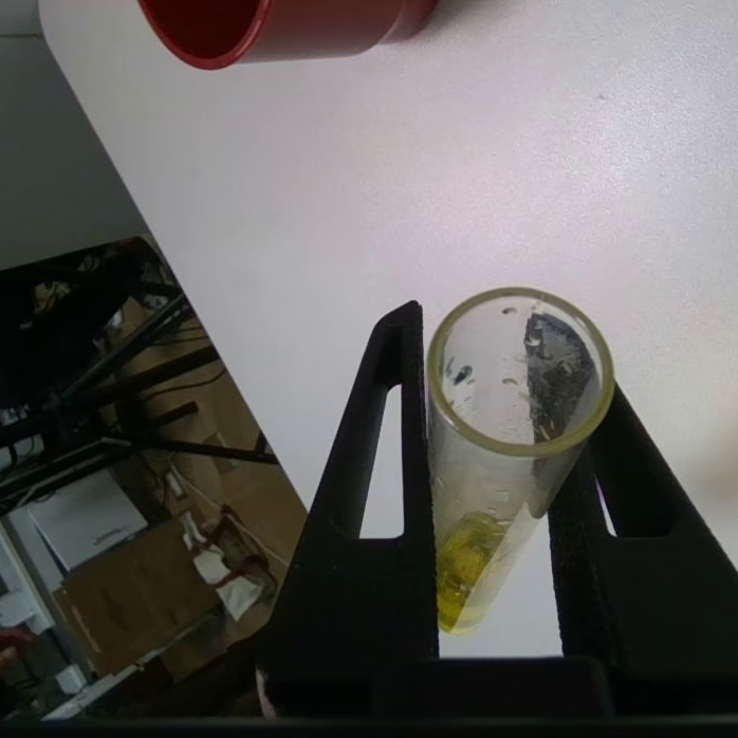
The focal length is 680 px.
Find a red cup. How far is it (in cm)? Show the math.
Pixel: (228, 20)
Endpoints: (150, 23), (425, 23)
Apparent span = 425 − 150 = 275 px
Real span ≈ 10.1 cm
Distance from the camera = focal length × real span / apparent span = 680 × 10.1 / 275 = 25.0 cm
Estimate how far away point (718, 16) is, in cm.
20.6
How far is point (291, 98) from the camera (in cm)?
33.7
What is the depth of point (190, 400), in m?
2.22
